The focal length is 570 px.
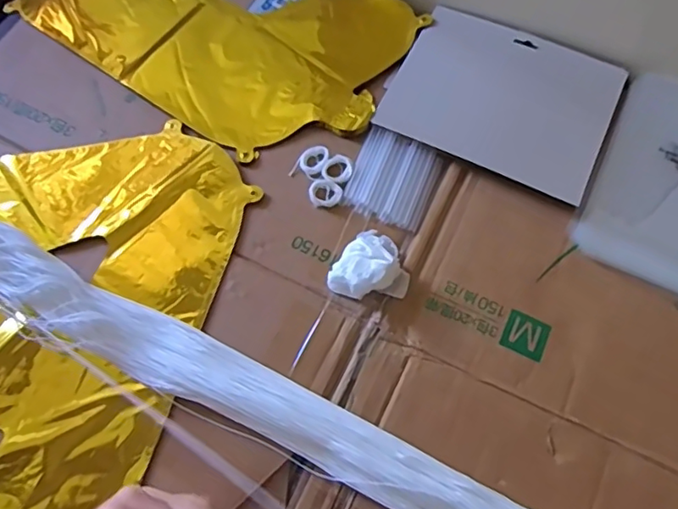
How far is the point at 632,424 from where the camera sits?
43.6 cm

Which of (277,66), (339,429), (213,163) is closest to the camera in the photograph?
(339,429)

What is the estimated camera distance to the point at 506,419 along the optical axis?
0.435 m

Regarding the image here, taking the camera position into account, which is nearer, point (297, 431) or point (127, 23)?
point (297, 431)

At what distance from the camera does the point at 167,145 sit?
20.49 inches

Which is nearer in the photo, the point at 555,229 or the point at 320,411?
the point at 320,411

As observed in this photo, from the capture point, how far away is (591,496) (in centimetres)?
41.6

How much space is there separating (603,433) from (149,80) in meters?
0.501

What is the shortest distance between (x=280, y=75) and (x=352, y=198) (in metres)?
0.151

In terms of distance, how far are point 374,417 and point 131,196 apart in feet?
0.922

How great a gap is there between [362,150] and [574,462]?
0.306 meters

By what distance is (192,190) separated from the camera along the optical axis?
0.496m

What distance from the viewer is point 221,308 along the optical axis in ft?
1.513

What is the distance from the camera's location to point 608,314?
0.474 meters

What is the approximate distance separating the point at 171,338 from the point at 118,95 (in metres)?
0.263

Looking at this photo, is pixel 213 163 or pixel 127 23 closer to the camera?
pixel 213 163

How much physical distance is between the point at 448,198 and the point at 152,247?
0.260 metres

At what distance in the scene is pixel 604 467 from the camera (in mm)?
424

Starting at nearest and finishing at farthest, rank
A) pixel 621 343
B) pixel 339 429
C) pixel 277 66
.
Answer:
pixel 339 429
pixel 621 343
pixel 277 66

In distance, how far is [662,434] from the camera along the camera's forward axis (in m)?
0.434

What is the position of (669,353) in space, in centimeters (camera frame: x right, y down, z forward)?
(26.2, 7.8, 46.2)

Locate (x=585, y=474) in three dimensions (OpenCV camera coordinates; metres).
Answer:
(0.178, 0.160, 0.421)

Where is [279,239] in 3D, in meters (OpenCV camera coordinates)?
(-0.052, -0.013, 0.490)
